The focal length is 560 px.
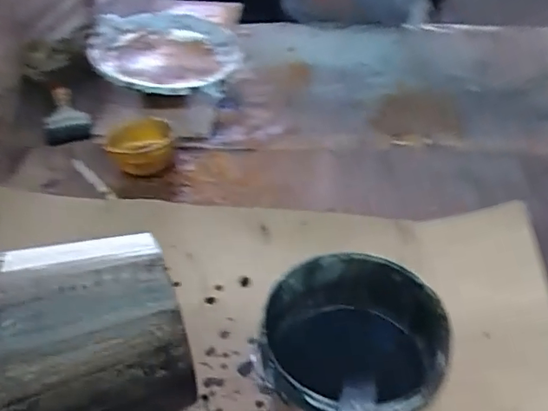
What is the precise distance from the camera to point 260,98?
1.123 metres

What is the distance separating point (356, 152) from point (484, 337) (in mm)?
436

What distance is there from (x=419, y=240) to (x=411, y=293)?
227 mm

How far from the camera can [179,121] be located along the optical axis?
41.12 inches

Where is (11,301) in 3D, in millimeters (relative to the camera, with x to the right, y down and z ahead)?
(-213, 78, 455)

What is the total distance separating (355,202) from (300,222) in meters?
0.210

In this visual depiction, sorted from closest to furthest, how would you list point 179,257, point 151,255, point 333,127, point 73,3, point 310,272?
point 151,255 → point 310,272 → point 179,257 → point 333,127 → point 73,3

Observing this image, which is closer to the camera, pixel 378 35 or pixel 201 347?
pixel 201 347

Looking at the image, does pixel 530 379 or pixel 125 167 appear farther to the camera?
pixel 125 167

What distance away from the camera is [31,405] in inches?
17.31

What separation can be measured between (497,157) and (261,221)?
0.451m

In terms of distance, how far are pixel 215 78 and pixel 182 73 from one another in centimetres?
7.2

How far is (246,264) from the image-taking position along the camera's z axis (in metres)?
0.789

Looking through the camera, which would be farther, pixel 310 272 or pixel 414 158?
pixel 414 158

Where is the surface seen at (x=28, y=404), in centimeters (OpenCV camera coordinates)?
(-19.2, 15.6, 43.9)

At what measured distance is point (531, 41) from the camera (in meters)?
1.263

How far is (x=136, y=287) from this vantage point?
50.1 cm

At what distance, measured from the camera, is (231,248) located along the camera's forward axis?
80.9 centimetres

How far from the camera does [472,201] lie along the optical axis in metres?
0.995

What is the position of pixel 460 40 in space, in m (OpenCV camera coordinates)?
(0.436, -0.385, 1.292)

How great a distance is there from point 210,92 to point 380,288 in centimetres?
60.3

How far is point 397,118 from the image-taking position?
1088 mm

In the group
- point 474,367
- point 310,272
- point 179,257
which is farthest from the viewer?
point 179,257
